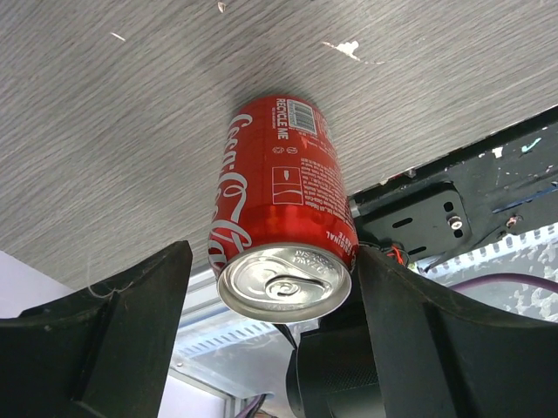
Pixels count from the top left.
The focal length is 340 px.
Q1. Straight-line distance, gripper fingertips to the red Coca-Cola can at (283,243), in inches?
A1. 1.2 inches

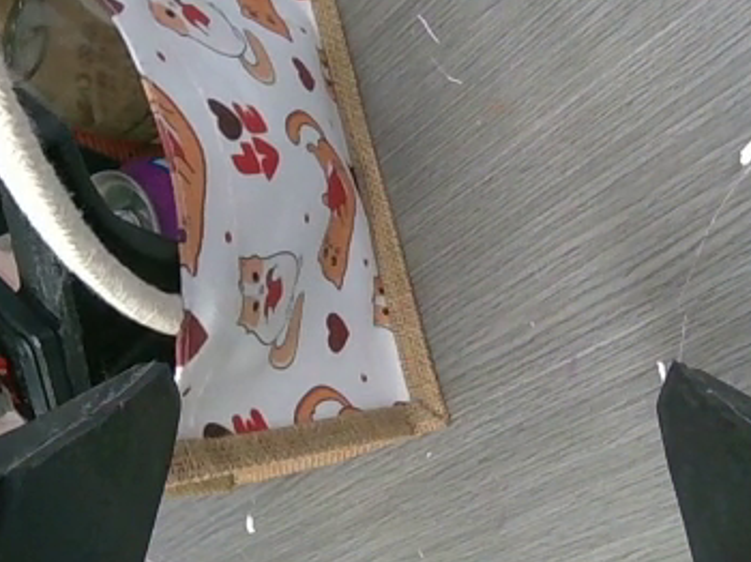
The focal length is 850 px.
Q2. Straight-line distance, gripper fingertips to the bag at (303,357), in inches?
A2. 6.5 inches

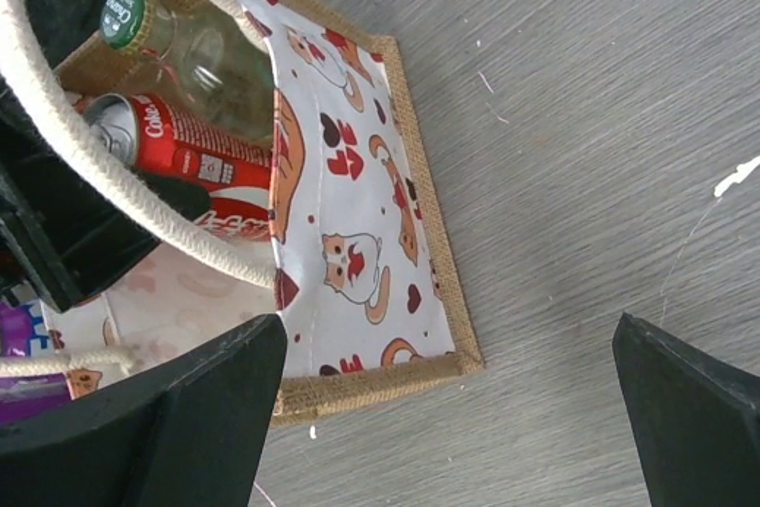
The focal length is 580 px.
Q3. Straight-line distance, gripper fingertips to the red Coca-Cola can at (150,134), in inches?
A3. 8.1 inches

